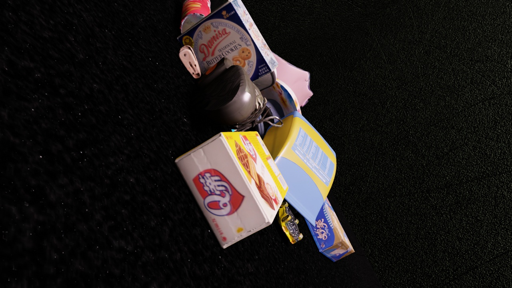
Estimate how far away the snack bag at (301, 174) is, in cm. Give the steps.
Edges: (268, 128), (325, 200)
Real size across the line of sight ≈ 19.4 cm
Size in the image = sqrt((325 - 268)^2 + (200 - 128)^2) = 92 px
Focal length ≈ 370 px
Depth = focal length * real size / size in the image = 370 * 19.4 / 92 = 78.0 cm
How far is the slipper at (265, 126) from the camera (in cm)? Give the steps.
Edges: (255, 128), (279, 104)
Real size across the line of sight ≈ 9.2 cm
Size in the image = sqrt((279 - 255)^2 + (128 - 104)^2) = 34 px
Depth = focal length * real size / size in the image = 370 * 9.2 / 34 = 100.1 cm
